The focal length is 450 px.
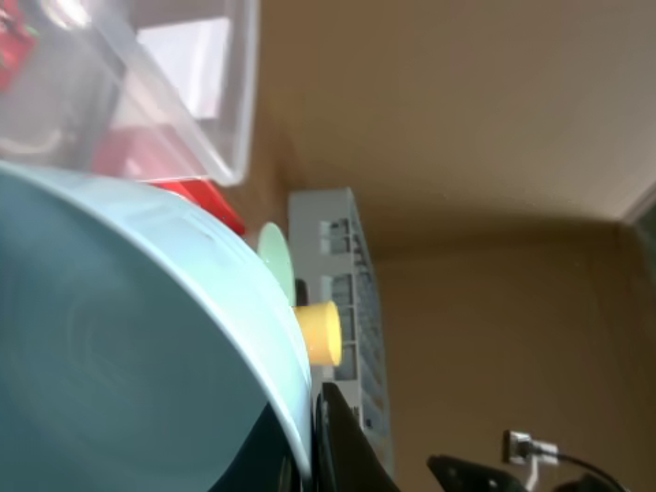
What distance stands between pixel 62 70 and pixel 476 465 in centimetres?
58.3

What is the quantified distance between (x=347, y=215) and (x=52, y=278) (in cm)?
58.4

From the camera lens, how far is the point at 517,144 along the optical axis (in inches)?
30.94

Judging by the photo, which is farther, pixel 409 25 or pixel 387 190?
pixel 387 190

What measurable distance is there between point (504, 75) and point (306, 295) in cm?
42.7

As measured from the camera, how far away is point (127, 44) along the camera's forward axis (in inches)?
5.52

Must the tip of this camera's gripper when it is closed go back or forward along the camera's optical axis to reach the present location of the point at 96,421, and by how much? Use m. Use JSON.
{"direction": "forward", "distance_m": 0.035}

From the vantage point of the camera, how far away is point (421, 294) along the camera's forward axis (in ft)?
3.690

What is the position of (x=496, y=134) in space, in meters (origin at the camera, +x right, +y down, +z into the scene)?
(0.285, -0.189, 0.761)

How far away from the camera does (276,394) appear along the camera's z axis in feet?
0.209

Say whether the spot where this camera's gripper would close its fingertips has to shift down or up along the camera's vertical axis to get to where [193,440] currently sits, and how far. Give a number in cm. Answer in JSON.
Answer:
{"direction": "down", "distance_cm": 2.4}

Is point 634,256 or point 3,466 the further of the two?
point 634,256

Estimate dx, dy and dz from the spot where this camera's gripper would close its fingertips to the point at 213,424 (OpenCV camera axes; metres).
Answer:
(-0.028, 0.017, 0.031)

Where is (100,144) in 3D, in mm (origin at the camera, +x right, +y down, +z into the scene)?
(-113, -50, 215)

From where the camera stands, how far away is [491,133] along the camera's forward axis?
75.7 centimetres

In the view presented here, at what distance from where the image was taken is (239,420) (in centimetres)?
12.1

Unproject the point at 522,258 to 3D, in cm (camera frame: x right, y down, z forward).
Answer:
(47.1, 3.2, 109.2)

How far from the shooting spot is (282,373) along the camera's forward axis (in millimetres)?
70

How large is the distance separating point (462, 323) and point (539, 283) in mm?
201

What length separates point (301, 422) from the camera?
0.068 metres

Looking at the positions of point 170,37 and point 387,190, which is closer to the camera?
point 170,37

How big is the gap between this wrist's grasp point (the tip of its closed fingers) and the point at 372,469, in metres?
0.038

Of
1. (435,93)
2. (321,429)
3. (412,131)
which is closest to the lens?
(321,429)

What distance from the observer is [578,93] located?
0.688 meters

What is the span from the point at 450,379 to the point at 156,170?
0.976 meters

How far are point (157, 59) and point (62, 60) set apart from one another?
4.8 centimetres

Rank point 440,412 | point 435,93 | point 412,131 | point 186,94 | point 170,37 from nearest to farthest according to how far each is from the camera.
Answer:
1. point 186,94
2. point 170,37
3. point 435,93
4. point 412,131
5. point 440,412
